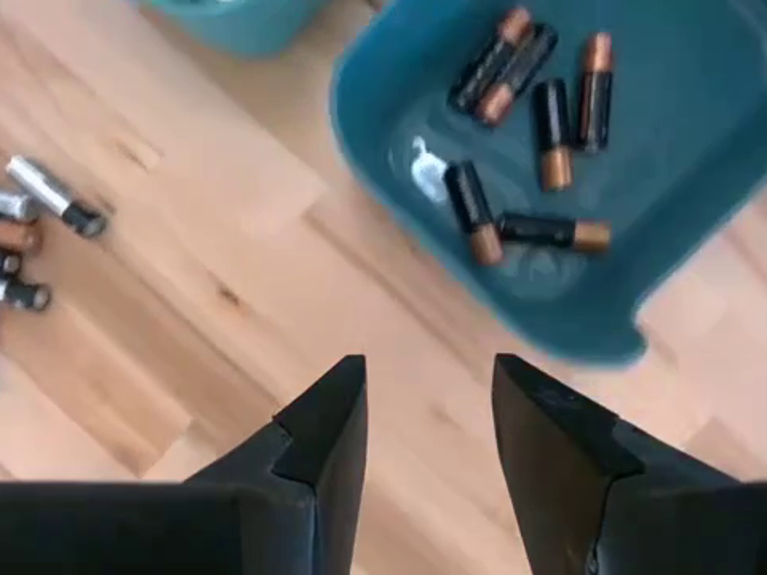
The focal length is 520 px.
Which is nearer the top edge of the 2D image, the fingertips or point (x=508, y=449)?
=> The fingertips are nearer the top of the 2D image than point (x=508, y=449).
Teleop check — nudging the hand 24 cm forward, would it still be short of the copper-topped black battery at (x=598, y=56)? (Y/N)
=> N
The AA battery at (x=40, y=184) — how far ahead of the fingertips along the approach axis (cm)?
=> About 15.0 cm along the axis.
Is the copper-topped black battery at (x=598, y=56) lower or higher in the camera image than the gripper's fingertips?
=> In the camera image, the copper-topped black battery at (x=598, y=56) appears higher than the gripper's fingertips.
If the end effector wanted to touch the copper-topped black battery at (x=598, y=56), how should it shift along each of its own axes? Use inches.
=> The gripper should go 3.5 in to the right, 2.9 in up and 6.3 in forward.
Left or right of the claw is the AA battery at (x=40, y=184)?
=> Pretty sure it's left.
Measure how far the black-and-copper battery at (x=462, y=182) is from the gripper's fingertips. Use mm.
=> approx 150 mm
